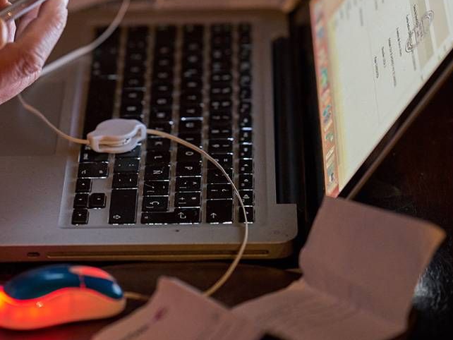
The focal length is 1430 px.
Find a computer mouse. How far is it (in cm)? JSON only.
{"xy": [54, 297], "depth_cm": 99.1}
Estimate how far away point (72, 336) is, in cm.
98.9
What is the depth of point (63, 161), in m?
1.179
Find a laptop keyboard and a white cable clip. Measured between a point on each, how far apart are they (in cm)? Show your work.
Laptop keyboard: at (181, 108), depth ~ 125.8 cm
White cable clip: at (117, 135), depth ~ 118.2 cm
Difference across the image ~ 6.4 cm
Depth difference = 125.8 - 118.2 = 7.6 cm
Straight-line distance = sqrt(difference across the image**2 + depth difference**2) = sqrt(6.4**2 + 7.6**2) = 9.9 cm
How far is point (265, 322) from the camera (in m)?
0.975
